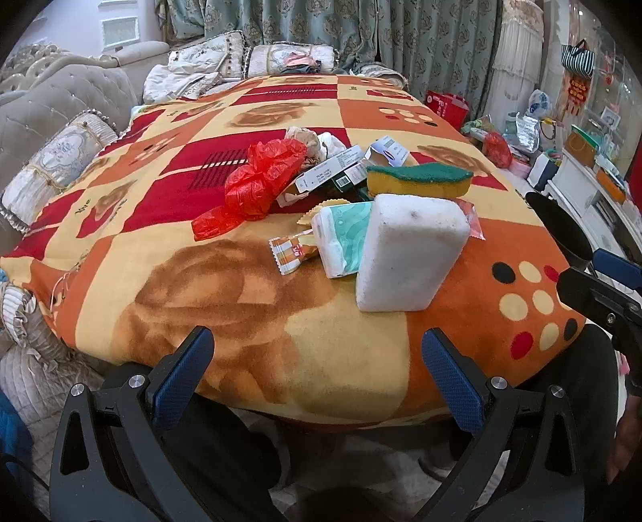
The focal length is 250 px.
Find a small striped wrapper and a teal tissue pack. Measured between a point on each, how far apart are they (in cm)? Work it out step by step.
Small striped wrapper: at (291, 253), depth ≈ 20.3 cm
Teal tissue pack: at (341, 237), depth ≈ 18.5 cm
Difference in the image plane ≈ 4.1 cm
Depth difference = 20.3 − 18.5 = 1.8 cm
Straight-line distance = √(difference in the image plane² + depth difference²) = √(4.1² + 1.8²) = 4.5 cm
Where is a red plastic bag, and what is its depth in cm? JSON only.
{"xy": [257, 181], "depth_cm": 20.7}
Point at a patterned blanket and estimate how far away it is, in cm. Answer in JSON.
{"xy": [169, 281], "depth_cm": 19.6}
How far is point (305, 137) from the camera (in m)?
0.231
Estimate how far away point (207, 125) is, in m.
0.466
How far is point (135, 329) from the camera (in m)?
0.162
